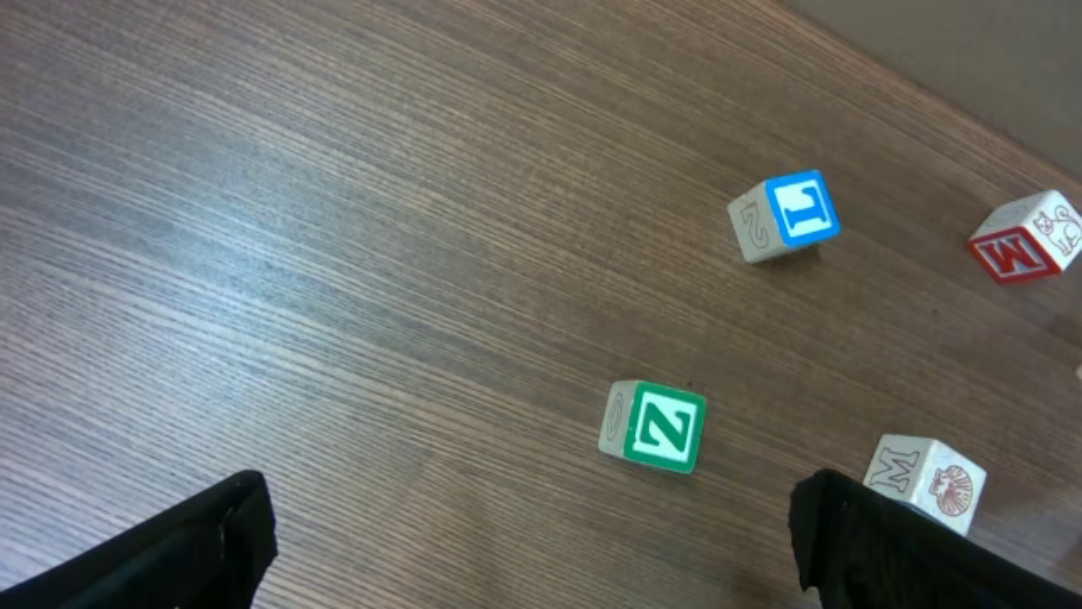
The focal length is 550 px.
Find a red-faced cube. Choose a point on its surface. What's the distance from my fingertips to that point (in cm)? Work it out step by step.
Where the fingertips would meet: pixel (538, 500), depth ~ 9.5 cm
Red-faced cube: pixel (1023, 244), depth ~ 26.7 cm
Forward = object depth - fingertip depth = 26.7 - 9.5 = 17.2 cm
Right of the fingertips ~ 23.7 cm
Down from the fingertips ~ -6.4 cm
Distance = sqrt(forward**2 + right**2 + down**2) = sqrt(17.2**2 + 23.7**2 + (-6.4)**2) = 30.0 cm
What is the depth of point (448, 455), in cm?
22.3
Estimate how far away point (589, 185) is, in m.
0.26
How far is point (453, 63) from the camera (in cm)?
25.4
